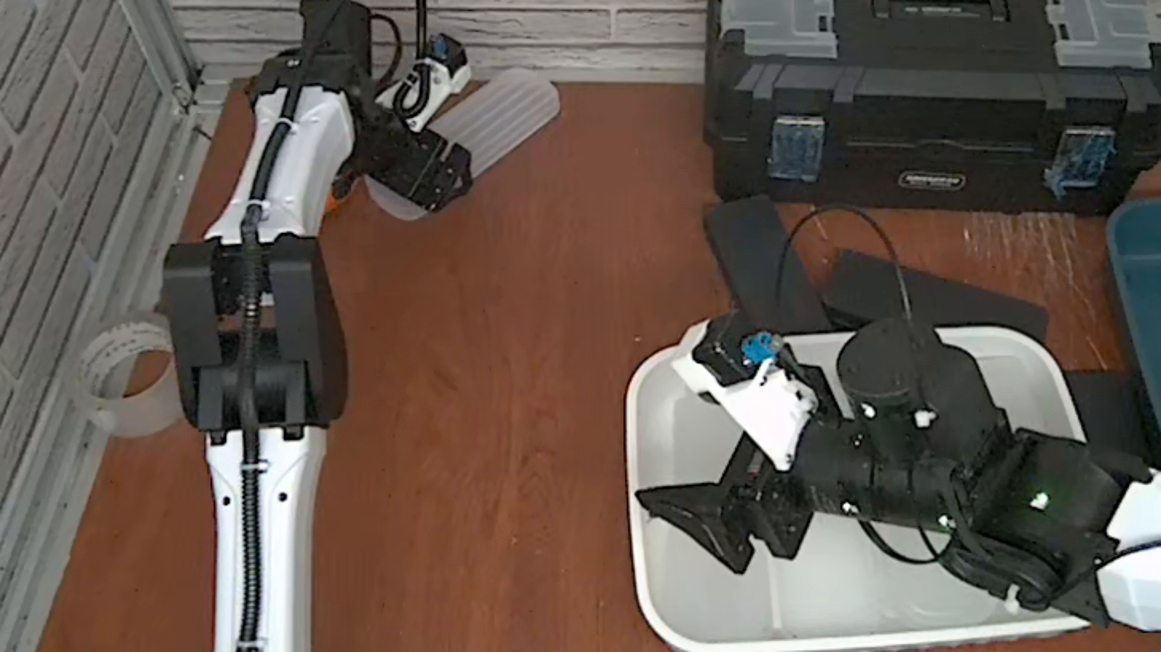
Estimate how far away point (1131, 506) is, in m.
0.563
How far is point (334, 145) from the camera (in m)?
0.847
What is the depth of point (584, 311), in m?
1.046
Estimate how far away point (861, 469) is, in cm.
64.7
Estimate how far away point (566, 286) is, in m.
1.069
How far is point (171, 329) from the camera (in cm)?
71.4
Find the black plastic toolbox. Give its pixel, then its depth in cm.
(839, 75), 99.8 cm
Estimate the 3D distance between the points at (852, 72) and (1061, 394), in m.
0.315
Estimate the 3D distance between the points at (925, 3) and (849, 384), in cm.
55.4
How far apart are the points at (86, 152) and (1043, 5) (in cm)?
90.5
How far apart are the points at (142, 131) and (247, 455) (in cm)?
62.9
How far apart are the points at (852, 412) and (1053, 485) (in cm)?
11.0
